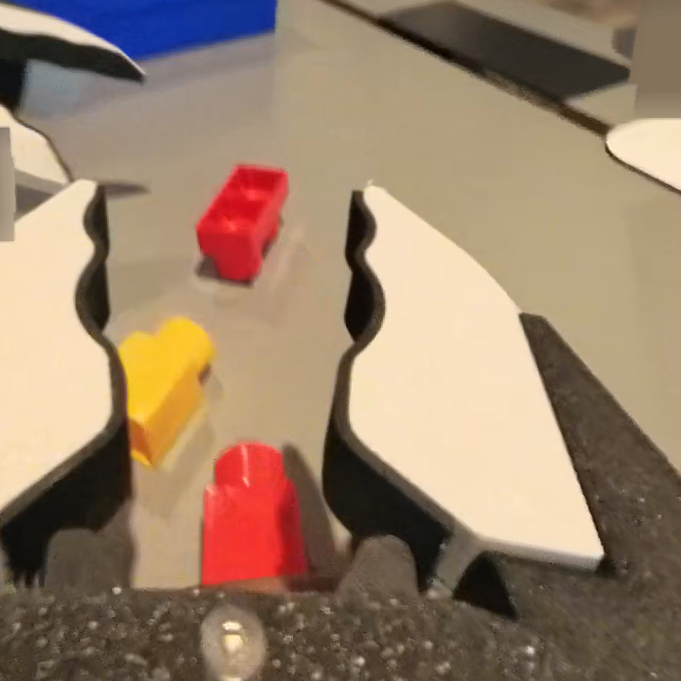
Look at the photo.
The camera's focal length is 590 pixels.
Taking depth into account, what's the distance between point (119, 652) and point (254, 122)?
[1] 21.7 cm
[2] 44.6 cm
[2]
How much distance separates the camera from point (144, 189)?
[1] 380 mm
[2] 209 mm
[1]
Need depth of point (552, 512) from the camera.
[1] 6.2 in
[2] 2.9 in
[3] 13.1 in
[2]
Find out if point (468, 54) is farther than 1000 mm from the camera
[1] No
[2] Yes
[1]
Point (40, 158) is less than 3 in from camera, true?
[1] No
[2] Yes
[1]
